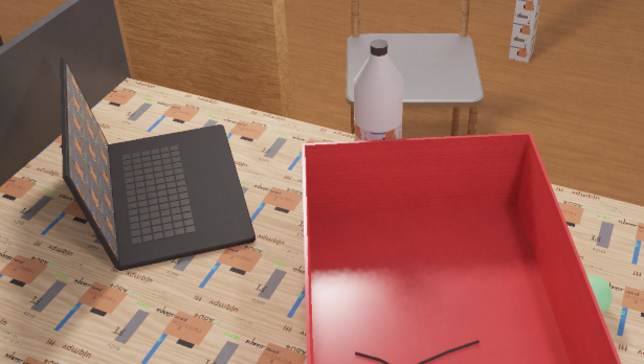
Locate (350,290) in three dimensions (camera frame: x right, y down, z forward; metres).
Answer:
(0.048, 0.181, 1.332)

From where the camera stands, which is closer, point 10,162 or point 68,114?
point 68,114

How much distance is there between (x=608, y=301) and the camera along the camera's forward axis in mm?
1236

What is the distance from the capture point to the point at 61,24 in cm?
160.6

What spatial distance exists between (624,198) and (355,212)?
1.644 meters

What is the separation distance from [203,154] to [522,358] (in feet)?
2.457

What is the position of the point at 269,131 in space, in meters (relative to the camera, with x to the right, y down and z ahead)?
(-0.111, -0.108, 1.679)

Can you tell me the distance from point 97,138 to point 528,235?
837 millimetres

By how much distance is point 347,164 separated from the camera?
4.579 feet

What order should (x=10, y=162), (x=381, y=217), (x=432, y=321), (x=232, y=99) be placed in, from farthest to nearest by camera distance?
(x=232, y=99), (x=10, y=162), (x=381, y=217), (x=432, y=321)

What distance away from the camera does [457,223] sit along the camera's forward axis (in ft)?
4.733

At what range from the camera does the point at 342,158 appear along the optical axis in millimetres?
1386

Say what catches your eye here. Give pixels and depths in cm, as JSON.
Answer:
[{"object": "laptop", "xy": [152, 187], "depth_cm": 153.4}]

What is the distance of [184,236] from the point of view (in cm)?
143.1

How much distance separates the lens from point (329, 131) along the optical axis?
1.672 meters

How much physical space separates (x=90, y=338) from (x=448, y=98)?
59.21 inches

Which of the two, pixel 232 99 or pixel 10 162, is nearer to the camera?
pixel 10 162

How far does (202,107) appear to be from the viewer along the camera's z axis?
175.4 centimetres
